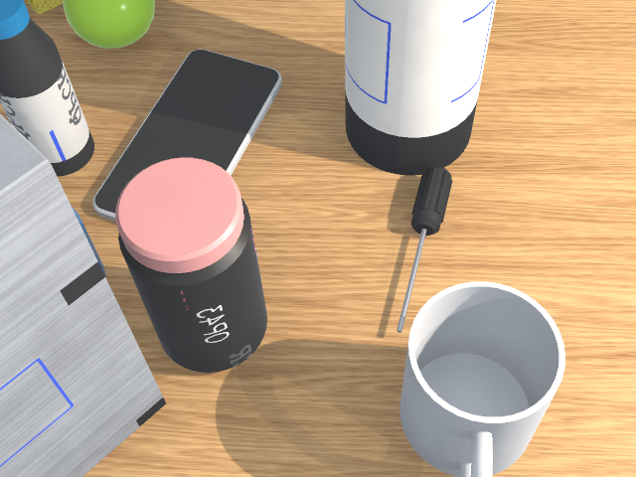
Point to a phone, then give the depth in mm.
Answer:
[197,119], 596 mm

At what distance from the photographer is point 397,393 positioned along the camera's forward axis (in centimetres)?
49.1

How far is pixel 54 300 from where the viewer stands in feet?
1.154

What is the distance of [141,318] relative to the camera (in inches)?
20.57

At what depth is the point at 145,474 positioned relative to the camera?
1.543ft

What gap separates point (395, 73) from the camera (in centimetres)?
49.6

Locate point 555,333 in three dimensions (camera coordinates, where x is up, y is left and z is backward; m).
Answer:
(-0.046, -0.116, -0.417)

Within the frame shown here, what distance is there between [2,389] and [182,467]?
5.46 inches

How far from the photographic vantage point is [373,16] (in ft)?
1.541

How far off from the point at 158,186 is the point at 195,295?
5.6cm

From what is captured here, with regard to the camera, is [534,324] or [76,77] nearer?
[534,324]

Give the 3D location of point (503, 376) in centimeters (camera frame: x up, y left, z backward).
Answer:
(-7.9, -10.7, -49.1)

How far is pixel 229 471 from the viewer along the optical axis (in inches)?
18.49

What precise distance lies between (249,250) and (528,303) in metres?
0.142

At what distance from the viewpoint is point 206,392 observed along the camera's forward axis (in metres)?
0.495

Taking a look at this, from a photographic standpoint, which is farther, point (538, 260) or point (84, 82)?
point (84, 82)

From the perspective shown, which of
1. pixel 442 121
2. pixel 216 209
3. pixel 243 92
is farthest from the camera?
pixel 243 92

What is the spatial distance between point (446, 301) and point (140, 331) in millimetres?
193
